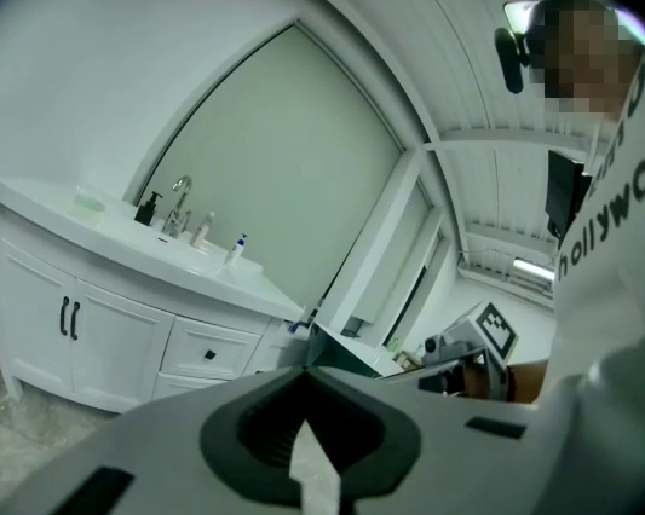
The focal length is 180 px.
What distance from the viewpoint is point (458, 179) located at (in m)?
2.095

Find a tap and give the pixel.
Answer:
(178,200)

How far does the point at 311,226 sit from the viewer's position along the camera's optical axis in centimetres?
140.1

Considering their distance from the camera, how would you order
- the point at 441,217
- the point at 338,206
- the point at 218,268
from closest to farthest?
the point at 218,268 < the point at 338,206 < the point at 441,217

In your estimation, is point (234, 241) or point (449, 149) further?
point (449, 149)

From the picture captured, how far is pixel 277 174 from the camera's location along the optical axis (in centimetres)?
113.4

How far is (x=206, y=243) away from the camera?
0.779 meters

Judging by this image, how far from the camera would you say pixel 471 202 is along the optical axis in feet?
7.550

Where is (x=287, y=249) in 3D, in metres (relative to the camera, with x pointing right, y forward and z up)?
(-0.257, 1.327, 0.060)

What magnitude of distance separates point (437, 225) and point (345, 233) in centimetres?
156.7

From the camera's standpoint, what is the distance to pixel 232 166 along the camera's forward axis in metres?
0.953

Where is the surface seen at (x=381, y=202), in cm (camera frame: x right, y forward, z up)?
(58.0, 174.7, 54.3)

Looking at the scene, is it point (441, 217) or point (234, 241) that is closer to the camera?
point (234, 241)

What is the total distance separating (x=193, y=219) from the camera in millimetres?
888

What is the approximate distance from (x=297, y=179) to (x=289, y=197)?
0.139m

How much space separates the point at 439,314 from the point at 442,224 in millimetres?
2053

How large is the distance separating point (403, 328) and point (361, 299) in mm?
1399

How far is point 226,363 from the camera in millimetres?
514
